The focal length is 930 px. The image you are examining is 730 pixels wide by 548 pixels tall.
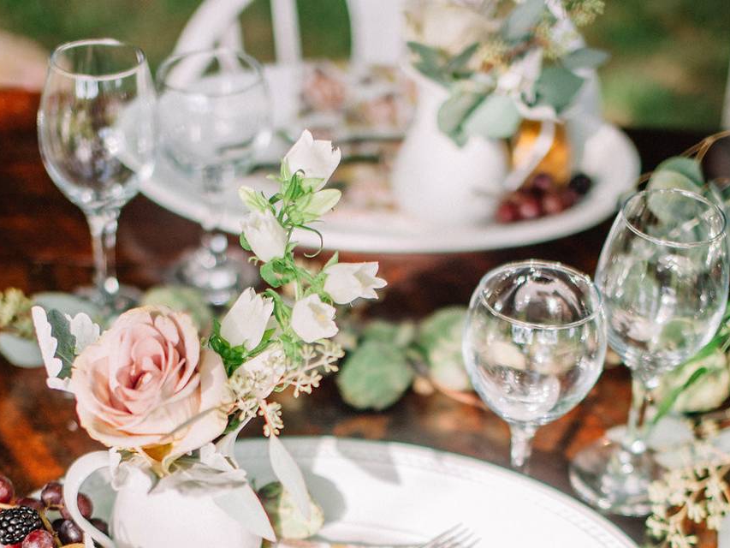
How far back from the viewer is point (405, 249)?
119 centimetres

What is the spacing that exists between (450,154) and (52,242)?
1.69 feet

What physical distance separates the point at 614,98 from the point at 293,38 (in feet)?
6.31

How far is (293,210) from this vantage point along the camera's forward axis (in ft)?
2.12

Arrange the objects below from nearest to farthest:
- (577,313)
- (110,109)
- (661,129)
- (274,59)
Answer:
(577,313) < (110,109) < (661,129) < (274,59)

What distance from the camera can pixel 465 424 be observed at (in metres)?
0.96

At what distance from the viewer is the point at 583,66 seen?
112 centimetres

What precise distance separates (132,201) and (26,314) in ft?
0.96

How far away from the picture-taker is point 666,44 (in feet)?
11.2

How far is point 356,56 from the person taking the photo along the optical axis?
174cm

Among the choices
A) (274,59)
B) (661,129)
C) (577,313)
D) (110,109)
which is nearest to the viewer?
(577,313)

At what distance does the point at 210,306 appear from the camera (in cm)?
109

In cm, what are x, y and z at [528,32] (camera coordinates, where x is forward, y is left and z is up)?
(107, -19, 28)

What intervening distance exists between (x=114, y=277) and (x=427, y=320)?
0.38m

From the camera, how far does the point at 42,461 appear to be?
90 cm

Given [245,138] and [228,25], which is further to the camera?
[228,25]

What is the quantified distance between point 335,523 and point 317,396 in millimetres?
180

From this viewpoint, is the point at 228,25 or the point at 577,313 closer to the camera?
the point at 577,313

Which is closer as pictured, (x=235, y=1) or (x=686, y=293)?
(x=686, y=293)

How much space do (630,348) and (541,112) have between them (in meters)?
0.38

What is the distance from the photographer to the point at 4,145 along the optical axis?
132 cm

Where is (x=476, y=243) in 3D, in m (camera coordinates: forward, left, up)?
(1.19, -0.14, 0.04)

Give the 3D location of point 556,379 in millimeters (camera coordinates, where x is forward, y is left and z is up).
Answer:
(779, -160, -88)
